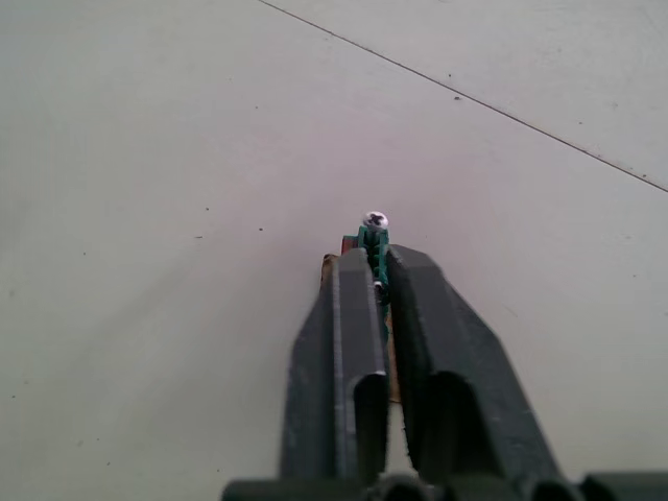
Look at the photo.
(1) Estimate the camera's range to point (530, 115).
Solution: 18.2 cm
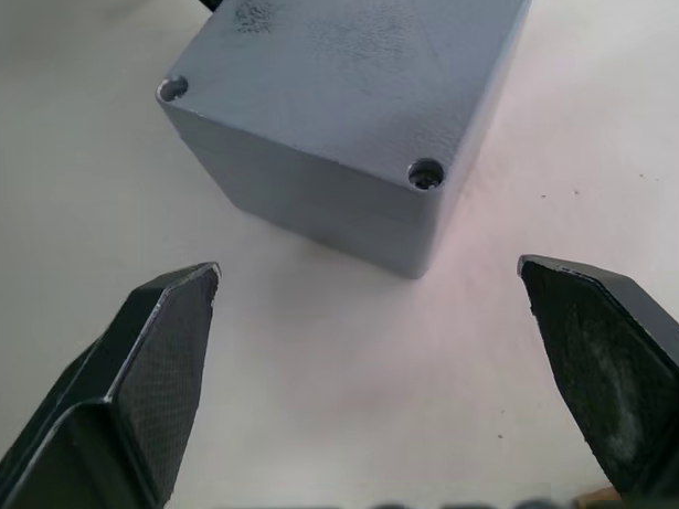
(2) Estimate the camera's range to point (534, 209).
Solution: 15.6 cm
